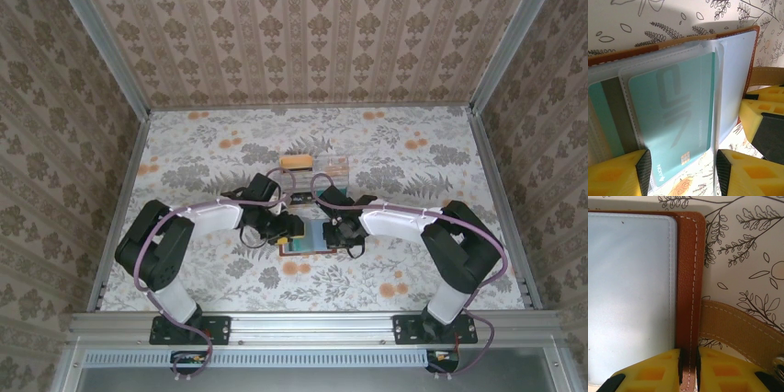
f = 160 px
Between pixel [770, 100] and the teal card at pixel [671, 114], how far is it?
0.113 m

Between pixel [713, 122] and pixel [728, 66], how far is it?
0.044 m

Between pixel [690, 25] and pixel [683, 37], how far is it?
0.009 m

